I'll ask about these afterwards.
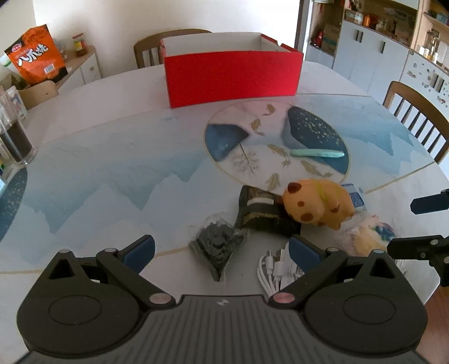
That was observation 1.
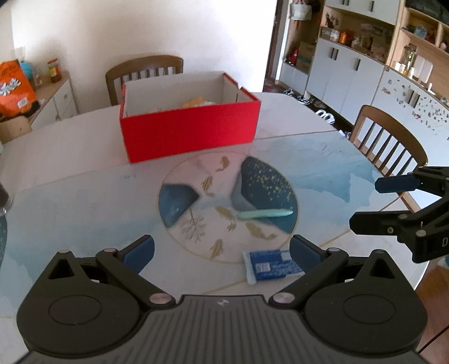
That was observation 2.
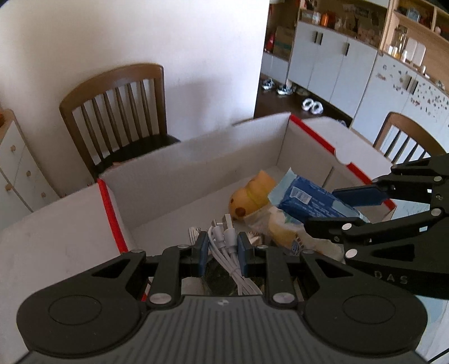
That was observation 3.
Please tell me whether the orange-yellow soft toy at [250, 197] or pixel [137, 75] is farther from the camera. Pixel [137, 75]
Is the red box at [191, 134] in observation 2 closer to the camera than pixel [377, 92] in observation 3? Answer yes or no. Yes
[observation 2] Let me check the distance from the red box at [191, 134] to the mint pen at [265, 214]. 20.8 cm
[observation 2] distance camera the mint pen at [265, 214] 32.9 cm
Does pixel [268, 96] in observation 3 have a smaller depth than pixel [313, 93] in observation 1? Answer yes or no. No
